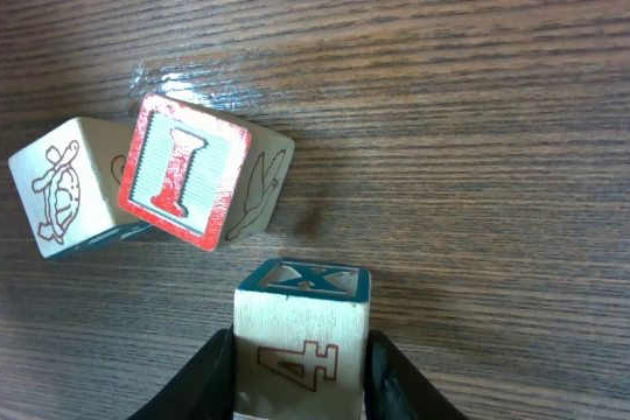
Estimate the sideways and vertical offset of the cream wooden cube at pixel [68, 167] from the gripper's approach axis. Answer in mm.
left: 61 and up: 40
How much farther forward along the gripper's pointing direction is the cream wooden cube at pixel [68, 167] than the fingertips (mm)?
21
